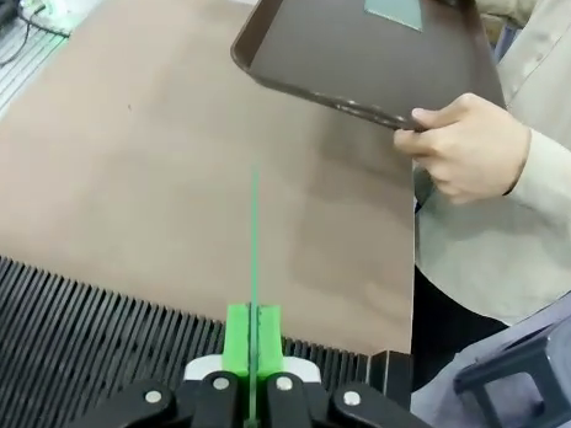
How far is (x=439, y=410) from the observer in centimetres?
130.1

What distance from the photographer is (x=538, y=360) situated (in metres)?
1.040

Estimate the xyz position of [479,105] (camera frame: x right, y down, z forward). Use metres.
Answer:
(0.165, -0.091, 0.341)

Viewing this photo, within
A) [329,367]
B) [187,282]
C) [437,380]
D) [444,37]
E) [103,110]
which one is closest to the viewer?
[329,367]

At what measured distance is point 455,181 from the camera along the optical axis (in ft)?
1.170

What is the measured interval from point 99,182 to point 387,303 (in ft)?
1.203

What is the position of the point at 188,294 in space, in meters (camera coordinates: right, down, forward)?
(-0.098, 0.083, 0.438)

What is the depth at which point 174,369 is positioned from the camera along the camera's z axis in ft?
1.218

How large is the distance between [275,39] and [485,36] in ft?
0.993

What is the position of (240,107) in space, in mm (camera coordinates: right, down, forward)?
(-63, -154, 621)

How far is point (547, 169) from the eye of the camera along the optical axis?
1.056 ft

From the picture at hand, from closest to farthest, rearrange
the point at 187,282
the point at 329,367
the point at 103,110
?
1. the point at 329,367
2. the point at 187,282
3. the point at 103,110

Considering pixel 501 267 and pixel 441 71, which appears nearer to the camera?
pixel 441 71

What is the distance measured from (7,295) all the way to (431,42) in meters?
0.565

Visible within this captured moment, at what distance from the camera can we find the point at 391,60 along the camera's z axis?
46.1 cm

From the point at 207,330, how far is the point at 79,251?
0.558 feet

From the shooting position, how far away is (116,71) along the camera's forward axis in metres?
0.628

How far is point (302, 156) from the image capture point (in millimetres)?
584

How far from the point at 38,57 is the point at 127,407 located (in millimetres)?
977

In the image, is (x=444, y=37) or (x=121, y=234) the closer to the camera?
(x=121, y=234)

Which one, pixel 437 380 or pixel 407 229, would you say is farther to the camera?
pixel 437 380

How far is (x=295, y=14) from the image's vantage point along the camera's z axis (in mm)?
474

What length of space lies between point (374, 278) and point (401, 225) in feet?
0.300
